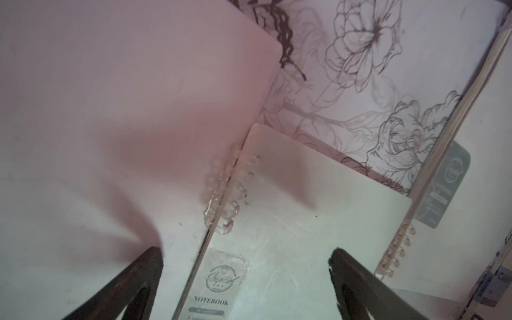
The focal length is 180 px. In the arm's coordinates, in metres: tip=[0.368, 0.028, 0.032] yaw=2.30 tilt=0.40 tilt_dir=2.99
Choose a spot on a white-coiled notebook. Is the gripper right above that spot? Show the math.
White-coiled notebook: at (290, 221)
Spot straight below the gripper: (238, 235)
Error right in the image ≈ 0.037 m
Error up in the image ≈ 0.003 m
Image right, in the arm's axes = (cos(yaw), sin(yaw)) = (cos(2.30), sin(2.30)) = (-0.666, 0.746)
Image up, in the arm's axes = (-sin(yaw), cos(yaw)) = (-0.746, -0.666)
Move = error right · image right + error up · image up = 0.037 · (-0.666, 0.746) + 0.003 · (-0.746, -0.666) = (-0.027, 0.026) m
New position = tip + move = (0.368, 0.028) + (-0.027, 0.026) = (0.341, 0.054) m
Length of the move = √((-0.027)² + 0.026²) = 0.037 m
Lined up (within 0.02 m)? 0.037 ≥ 0.02, so no
